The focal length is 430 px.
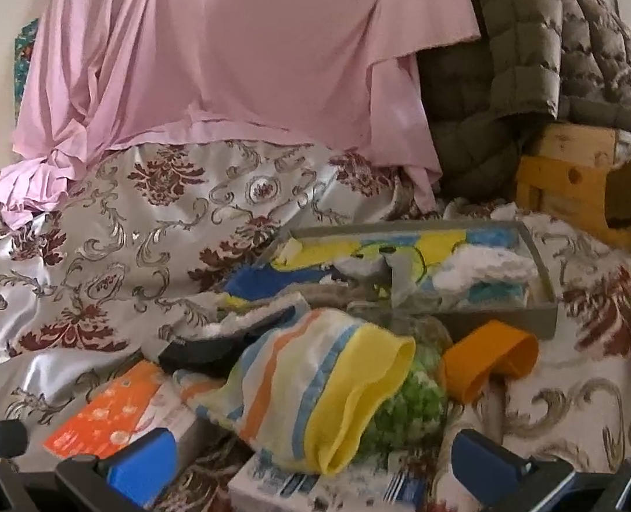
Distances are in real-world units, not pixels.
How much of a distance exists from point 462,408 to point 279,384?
0.447 feet

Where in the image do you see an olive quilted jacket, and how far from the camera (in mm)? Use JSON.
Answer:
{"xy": [530, 70], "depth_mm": 629}

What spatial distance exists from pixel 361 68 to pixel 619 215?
781 mm

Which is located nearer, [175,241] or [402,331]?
[402,331]

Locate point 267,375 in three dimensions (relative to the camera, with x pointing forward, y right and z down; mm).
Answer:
(279, -32, 79)

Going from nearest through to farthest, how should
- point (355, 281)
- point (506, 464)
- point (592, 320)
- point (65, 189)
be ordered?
point (506, 464)
point (592, 320)
point (355, 281)
point (65, 189)

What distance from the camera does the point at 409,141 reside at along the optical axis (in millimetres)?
831

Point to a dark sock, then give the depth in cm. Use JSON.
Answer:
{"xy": [205, 352], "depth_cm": 31.4}

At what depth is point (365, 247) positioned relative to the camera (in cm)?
63.7

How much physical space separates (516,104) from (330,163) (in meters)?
0.351

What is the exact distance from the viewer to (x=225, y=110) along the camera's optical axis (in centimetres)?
104.4

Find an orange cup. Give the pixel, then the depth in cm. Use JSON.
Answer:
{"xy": [490, 361], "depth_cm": 30.7}

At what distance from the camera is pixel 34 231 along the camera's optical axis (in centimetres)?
67.3

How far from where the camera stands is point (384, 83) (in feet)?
2.774

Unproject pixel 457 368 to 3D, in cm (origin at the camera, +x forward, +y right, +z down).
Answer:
(30.7, 10.8, 8.3)

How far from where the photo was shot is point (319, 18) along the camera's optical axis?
1.067 meters

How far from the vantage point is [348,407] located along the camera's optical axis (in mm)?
235

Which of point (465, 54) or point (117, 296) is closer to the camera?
point (117, 296)

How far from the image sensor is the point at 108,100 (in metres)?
1.016

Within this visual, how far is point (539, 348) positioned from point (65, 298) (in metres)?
0.586

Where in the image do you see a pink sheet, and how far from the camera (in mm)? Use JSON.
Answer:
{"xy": [222, 42], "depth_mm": 1046}

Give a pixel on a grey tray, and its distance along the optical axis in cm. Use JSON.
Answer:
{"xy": [545, 296], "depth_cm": 39.6}

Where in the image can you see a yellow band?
[350,388]
